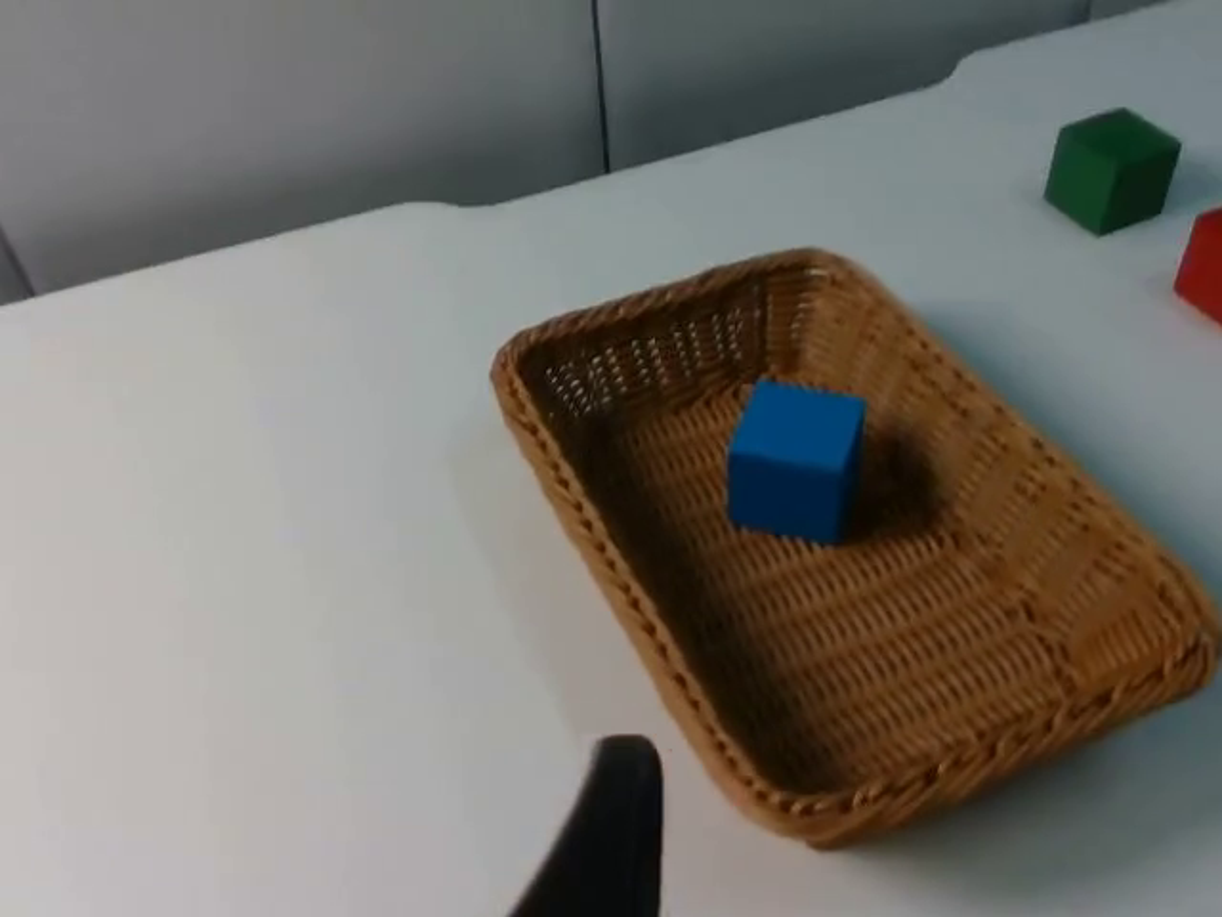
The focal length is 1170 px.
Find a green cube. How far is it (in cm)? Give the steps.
Location: (1112, 170)
Edges: (1091, 233), (1129, 110)
Apparent size = sqrt((1129 - 1091)^2 + (233 - 110)^2) = 129 px
Physical size: about 7.7 cm
Distance from the camera = focal length * physical size / apparent size = 1170 * 7.7 / 129 = 69.8 cm
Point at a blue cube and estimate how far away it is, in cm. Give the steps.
Location: (797, 461)
Edges: (779, 536), (806, 388)
Apparent size = sqrt((806 - 779)^2 + (536 - 388)^2) = 150 px
Physical size: about 6.9 cm
Distance from the camera = focal length * physical size / apparent size = 1170 * 6.9 / 150 = 53.8 cm
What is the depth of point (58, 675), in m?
0.534
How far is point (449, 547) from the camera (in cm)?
56.9
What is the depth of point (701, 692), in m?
0.428
